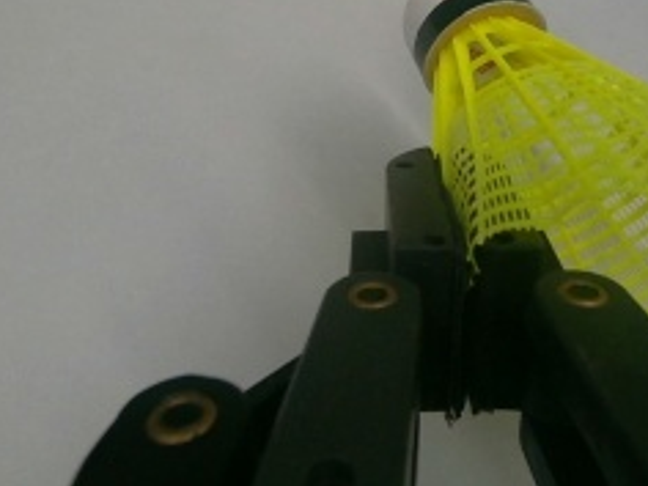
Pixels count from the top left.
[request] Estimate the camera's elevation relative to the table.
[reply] 12.7 centimetres.
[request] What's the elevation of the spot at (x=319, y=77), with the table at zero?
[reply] 0.0 centimetres.
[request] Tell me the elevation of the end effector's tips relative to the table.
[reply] 3.1 centimetres.
